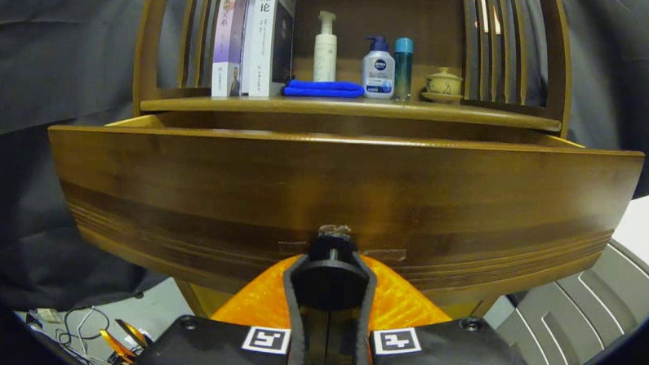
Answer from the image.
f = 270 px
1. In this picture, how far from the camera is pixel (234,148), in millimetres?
The camera is 144 mm from pixel (234,148).
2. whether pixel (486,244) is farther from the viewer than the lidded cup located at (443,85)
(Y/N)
N
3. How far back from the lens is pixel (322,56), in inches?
17.4 in, roughly.
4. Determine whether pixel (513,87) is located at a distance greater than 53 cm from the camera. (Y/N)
N
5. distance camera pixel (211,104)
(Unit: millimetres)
Depth: 262 mm.
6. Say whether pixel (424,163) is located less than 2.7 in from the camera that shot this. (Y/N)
N
